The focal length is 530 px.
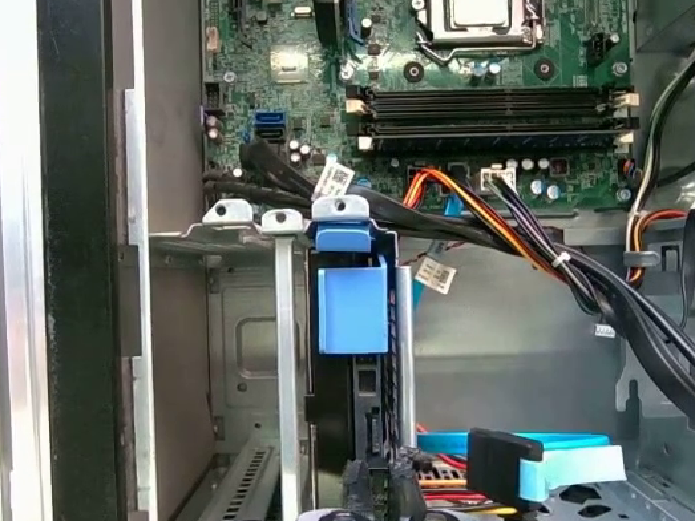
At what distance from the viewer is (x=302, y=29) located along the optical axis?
1.000 ft

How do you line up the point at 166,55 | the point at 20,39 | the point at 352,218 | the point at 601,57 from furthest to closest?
the point at 20,39
the point at 601,57
the point at 166,55
the point at 352,218

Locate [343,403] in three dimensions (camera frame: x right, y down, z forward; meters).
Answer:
(-0.001, 0.045, 0.164)

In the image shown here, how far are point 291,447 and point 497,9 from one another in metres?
0.27

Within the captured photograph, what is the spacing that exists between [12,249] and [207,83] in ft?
0.52

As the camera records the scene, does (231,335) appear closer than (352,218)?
No

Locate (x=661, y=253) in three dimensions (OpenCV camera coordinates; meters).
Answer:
(0.163, -0.004, 0.270)

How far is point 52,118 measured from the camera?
0.469ft

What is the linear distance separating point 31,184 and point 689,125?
397mm

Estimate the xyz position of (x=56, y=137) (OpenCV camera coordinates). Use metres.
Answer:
(-0.079, -0.033, 0.143)

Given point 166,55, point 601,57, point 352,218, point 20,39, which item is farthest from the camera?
point 20,39

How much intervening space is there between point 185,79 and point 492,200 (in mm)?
178

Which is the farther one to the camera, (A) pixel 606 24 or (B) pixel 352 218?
(A) pixel 606 24

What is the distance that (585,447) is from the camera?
11.9 cm

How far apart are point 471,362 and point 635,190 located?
0.14 m

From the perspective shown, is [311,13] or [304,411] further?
[311,13]

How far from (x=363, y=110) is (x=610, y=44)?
14.7 centimetres

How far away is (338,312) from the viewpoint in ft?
0.52

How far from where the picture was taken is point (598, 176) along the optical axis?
0.30 metres

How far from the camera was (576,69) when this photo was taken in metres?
0.30

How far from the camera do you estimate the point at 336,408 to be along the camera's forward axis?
16.4 centimetres

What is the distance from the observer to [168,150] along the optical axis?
0.756ft

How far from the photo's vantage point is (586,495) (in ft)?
0.87
